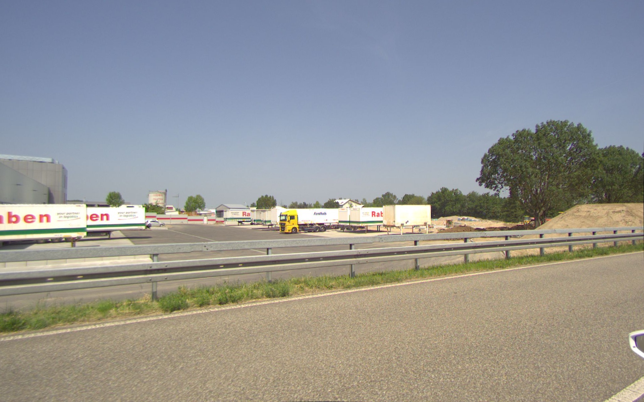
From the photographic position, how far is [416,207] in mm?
47942

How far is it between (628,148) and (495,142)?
1094 inches

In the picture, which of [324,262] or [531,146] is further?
[531,146]

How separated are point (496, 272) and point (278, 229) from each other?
49.1 m

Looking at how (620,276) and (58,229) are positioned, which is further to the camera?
(58,229)

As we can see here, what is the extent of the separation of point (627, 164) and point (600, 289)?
2240 inches

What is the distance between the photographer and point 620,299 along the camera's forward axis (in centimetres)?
552

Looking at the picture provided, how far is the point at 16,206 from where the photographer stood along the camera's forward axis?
25490 mm

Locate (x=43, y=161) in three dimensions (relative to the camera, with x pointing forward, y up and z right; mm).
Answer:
(68894, 8348, -58563)

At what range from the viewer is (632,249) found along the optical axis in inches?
493

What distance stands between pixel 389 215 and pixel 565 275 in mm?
38612

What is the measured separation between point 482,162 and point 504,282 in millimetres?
36839

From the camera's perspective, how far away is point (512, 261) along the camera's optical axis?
30.4 feet

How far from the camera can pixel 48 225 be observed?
87.2 feet

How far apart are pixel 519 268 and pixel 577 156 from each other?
38.8 metres

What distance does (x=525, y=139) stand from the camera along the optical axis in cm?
3578

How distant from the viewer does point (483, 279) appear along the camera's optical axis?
6.85 meters

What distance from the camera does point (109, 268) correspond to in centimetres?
1836

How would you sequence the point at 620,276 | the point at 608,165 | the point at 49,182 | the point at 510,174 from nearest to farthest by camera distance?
the point at 620,276
the point at 510,174
the point at 608,165
the point at 49,182

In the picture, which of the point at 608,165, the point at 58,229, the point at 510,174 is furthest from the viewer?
the point at 608,165

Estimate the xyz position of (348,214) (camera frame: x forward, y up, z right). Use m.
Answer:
(55.12, -1.76, 3.99)

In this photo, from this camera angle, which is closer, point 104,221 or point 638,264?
point 638,264

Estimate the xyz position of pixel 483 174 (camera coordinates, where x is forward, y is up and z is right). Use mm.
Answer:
(38622, 3219, 18646)
